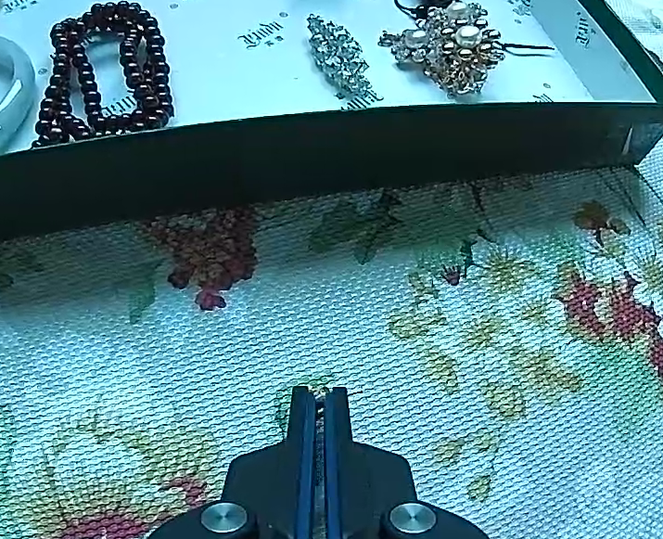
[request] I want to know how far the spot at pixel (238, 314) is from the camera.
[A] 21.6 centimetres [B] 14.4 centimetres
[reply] [B]
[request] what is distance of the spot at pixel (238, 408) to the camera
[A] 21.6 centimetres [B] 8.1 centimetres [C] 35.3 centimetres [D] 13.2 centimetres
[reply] [D]
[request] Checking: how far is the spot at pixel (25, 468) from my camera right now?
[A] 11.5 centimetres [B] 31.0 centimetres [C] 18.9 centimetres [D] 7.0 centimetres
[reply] [A]
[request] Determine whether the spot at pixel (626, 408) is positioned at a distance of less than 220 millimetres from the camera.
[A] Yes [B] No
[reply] [A]
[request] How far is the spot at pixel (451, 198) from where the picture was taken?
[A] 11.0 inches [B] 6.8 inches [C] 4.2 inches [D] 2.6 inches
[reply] [B]
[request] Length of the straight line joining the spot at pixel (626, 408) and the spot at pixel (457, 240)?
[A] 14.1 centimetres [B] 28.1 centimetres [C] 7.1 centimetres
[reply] [C]
